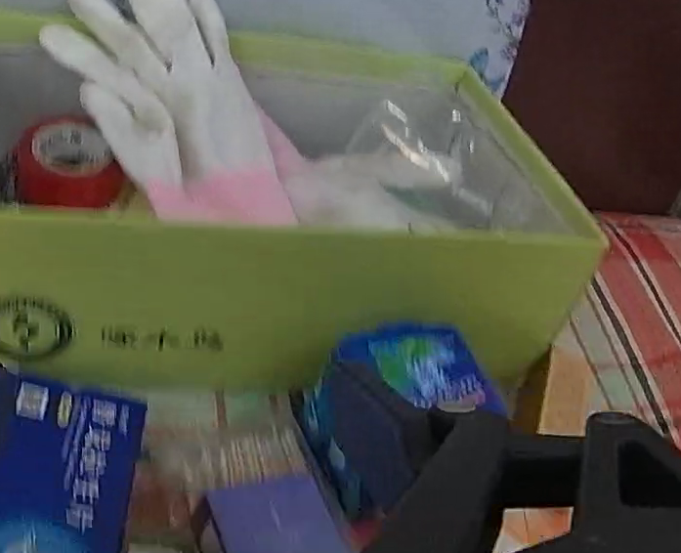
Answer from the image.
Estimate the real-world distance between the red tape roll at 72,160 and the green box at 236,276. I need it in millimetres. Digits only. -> 95
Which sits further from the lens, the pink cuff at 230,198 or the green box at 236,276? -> pink cuff
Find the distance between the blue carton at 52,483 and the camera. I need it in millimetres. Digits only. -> 218
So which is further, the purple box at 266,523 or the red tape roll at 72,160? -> red tape roll
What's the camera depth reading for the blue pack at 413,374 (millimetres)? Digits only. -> 253
